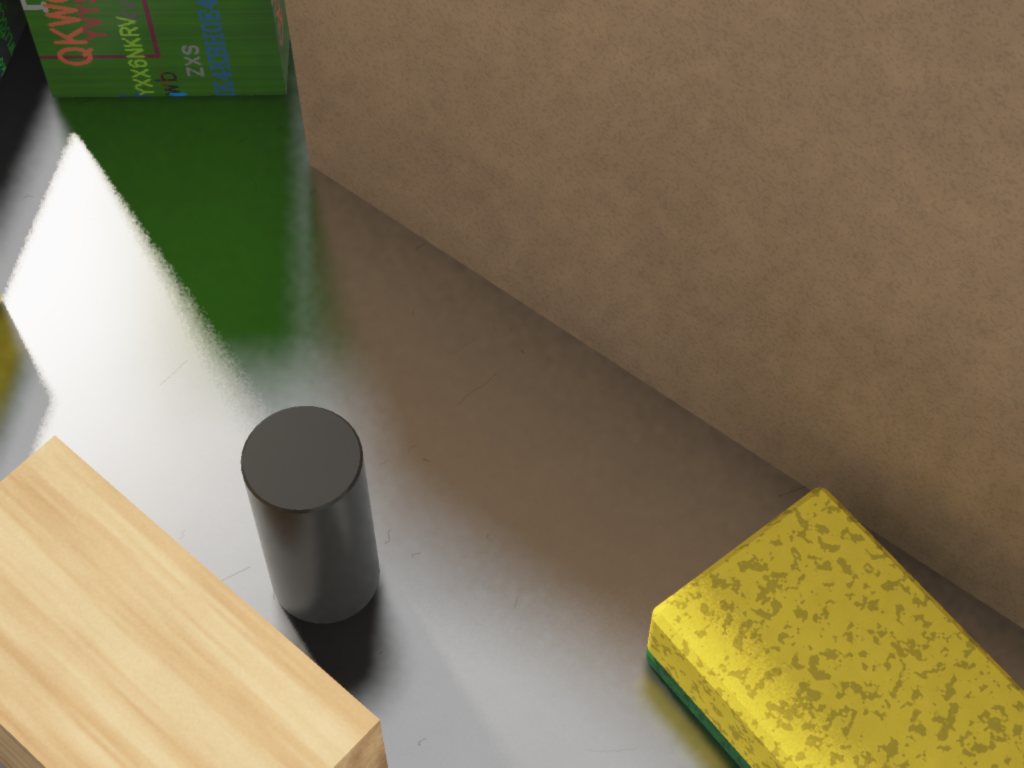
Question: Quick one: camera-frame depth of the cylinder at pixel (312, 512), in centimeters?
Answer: 44.5 centimeters

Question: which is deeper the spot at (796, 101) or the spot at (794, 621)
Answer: the spot at (794, 621)

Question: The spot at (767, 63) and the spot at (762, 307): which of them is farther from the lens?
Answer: the spot at (762, 307)

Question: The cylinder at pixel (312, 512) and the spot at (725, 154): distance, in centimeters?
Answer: 12.6 centimeters

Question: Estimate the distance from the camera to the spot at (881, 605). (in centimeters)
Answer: 47.1 centimeters

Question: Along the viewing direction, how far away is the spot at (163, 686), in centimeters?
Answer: 41.1 centimeters

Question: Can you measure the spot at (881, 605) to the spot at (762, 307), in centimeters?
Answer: 7.9 centimeters

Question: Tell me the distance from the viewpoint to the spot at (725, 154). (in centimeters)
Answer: 43.2 centimeters

